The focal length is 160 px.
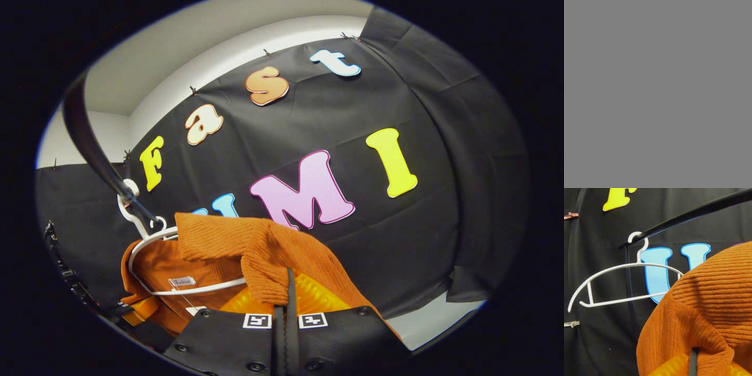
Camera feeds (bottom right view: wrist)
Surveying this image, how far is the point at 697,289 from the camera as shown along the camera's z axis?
0.107 metres

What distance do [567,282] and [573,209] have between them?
0.548 meters

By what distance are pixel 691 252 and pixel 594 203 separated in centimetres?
72.8

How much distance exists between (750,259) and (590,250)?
91.7cm

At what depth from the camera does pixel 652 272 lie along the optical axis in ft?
2.394

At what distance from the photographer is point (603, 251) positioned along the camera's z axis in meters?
0.835

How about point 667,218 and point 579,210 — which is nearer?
point 667,218

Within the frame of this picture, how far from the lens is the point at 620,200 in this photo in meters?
0.792

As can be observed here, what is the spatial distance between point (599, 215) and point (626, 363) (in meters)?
1.001

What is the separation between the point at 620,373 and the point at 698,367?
3.439 ft

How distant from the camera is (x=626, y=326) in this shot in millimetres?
822

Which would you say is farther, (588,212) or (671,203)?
(588,212)

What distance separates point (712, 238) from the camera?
645 mm

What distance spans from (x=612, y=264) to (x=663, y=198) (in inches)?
18.06

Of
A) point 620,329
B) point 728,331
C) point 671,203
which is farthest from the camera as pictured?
point 620,329

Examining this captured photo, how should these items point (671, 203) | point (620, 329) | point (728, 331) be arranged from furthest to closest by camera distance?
point (620, 329) > point (671, 203) > point (728, 331)

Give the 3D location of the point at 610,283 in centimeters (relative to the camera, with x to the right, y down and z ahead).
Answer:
(-25.6, 1.1, 83.1)

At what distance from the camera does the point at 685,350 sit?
0.116 meters

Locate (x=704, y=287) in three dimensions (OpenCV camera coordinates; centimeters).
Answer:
(3.1, 0.5, 10.3)

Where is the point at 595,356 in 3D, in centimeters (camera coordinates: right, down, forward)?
(-44.4, 55.1, 90.3)

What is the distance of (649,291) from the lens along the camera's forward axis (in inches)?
29.29

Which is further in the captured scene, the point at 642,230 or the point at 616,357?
the point at 616,357

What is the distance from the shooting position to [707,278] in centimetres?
10.3
